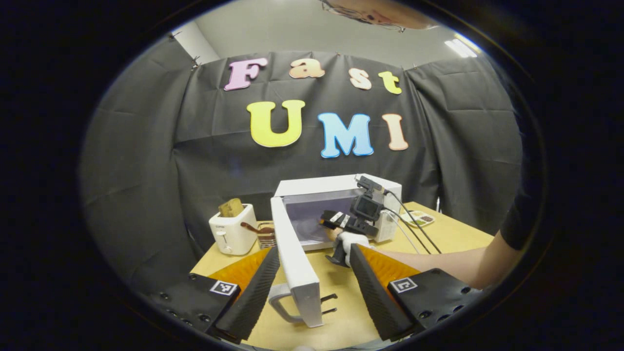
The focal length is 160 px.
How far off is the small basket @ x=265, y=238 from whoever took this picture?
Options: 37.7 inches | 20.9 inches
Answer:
20.9 inches
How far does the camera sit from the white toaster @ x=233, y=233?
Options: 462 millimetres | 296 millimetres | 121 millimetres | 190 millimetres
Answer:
462 millimetres
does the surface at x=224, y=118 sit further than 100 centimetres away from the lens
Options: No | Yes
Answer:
No
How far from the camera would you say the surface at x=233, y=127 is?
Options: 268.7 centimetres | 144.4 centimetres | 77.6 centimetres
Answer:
77.6 centimetres
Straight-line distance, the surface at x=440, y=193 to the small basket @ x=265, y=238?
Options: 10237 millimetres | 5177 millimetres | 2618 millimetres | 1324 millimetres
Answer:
1324 millimetres
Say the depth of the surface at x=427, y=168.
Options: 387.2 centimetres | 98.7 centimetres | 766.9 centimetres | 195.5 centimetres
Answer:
98.7 centimetres
